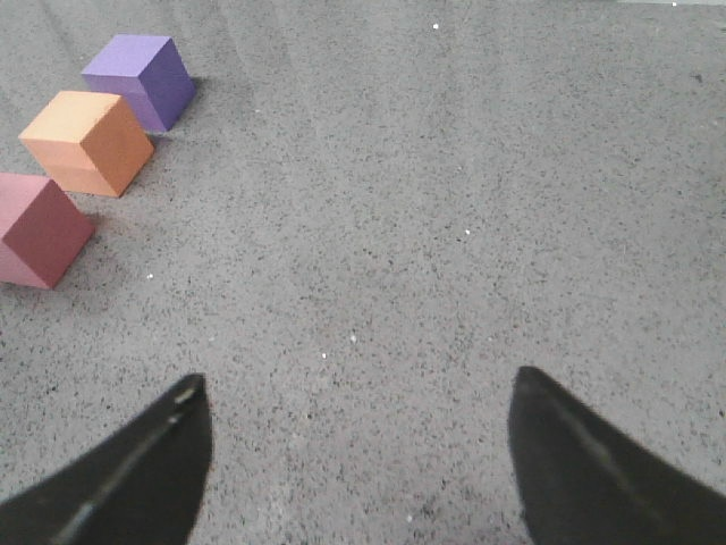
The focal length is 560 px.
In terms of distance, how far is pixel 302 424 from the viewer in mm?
323

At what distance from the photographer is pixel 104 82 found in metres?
0.488

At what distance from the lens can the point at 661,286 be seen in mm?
340

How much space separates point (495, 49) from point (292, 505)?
16.53 inches

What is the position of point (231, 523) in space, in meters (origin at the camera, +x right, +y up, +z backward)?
(-0.067, -0.139, -0.296)

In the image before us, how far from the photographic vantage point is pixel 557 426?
0.094 meters

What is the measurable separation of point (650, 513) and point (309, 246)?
0.347 m

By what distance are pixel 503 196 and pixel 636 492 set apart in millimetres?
348

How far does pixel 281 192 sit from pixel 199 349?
0.468ft

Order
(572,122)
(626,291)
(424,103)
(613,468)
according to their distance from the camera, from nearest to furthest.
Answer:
1. (613,468)
2. (626,291)
3. (572,122)
4. (424,103)

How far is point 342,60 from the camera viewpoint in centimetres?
54.3

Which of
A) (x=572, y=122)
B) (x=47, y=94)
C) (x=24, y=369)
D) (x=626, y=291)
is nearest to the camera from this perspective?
(x=626, y=291)

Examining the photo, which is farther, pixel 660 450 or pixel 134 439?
pixel 660 450

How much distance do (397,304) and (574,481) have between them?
0.273m

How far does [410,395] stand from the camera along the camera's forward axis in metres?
0.323

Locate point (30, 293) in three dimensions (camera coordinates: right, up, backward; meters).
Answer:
(-0.245, -0.025, -0.420)

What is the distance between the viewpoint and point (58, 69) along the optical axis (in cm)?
61.7

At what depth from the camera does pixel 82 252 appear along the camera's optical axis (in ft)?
1.438

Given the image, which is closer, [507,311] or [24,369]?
[507,311]

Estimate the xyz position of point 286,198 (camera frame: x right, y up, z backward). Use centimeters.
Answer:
(-5.7, 4.8, -43.9)

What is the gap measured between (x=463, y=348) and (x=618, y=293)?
10.1cm

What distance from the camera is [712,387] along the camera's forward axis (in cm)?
29.9
